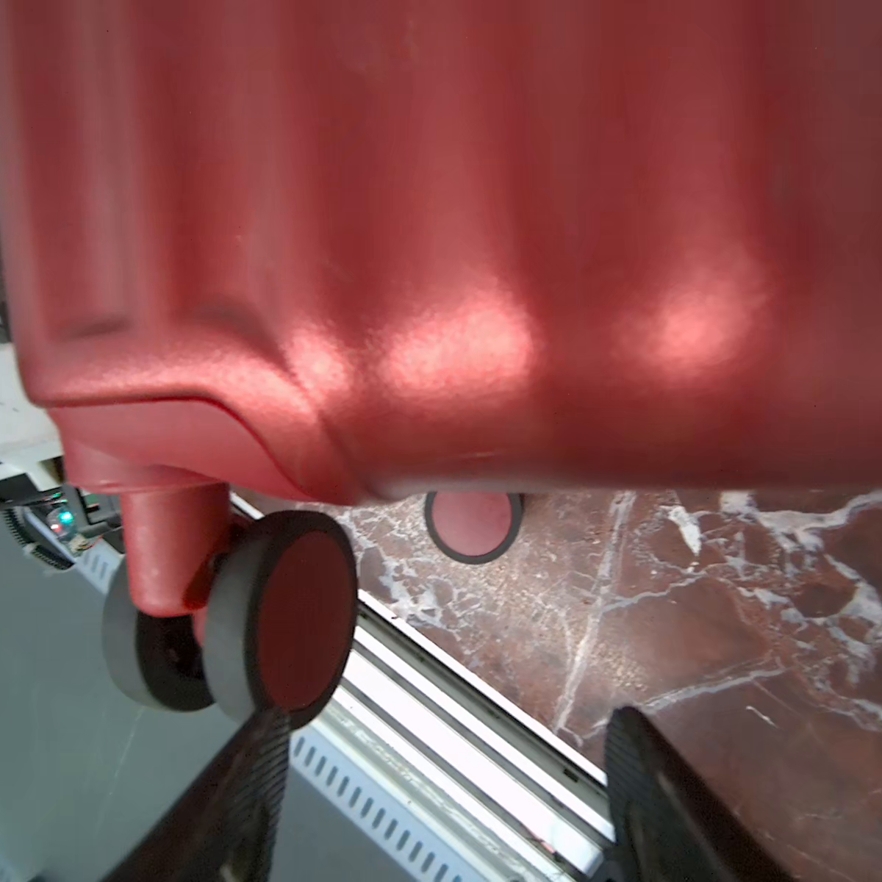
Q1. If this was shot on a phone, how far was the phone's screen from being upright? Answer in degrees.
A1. 70°

